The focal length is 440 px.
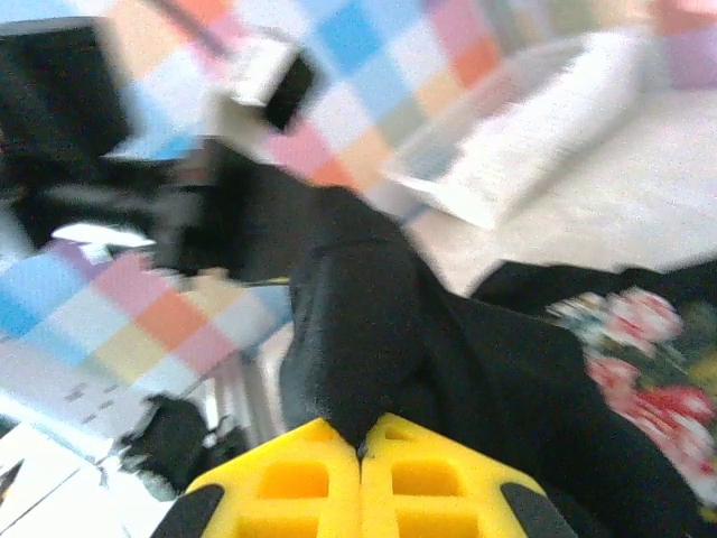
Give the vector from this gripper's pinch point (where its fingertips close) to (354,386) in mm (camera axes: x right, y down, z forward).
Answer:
(-1, -11, -3)

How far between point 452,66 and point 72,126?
0.693 meters

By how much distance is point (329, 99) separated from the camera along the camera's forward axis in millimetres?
714

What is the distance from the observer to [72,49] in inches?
8.02

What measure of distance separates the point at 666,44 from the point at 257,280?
648mm

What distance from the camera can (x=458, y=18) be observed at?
74.5 cm

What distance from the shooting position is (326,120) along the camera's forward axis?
2.373ft

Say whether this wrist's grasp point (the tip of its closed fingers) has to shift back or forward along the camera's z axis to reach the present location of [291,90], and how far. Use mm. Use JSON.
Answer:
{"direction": "forward", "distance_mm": 140}

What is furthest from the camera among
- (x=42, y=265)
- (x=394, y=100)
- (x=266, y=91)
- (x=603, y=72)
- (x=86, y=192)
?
(x=394, y=100)

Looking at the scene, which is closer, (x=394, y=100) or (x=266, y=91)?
(x=266, y=91)

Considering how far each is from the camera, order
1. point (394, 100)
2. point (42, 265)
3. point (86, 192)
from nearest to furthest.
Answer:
point (86, 192)
point (42, 265)
point (394, 100)

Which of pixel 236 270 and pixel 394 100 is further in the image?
pixel 394 100

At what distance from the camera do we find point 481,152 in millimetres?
625

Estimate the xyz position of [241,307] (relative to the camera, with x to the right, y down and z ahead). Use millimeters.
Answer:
(-197, 65, 775)

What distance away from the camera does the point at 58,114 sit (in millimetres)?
211

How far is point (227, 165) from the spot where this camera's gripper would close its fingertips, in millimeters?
155

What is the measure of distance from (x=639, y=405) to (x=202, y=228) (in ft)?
1.061

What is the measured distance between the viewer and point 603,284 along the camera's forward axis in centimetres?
39.6

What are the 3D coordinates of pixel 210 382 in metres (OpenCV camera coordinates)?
(-0.247, 0.193, 0.757)

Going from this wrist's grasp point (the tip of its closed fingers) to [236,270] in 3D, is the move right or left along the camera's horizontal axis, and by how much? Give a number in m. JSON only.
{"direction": "left", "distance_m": 0.061}

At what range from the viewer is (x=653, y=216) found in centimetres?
45.3

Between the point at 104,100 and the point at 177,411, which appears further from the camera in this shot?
the point at 177,411

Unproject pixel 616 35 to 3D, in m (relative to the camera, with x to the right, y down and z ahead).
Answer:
(0.332, -0.297, 0.549)

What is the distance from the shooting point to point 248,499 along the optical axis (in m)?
0.061

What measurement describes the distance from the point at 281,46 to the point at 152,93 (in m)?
0.507

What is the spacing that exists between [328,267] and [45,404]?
43.2 cm

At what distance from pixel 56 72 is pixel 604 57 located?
1.923 feet
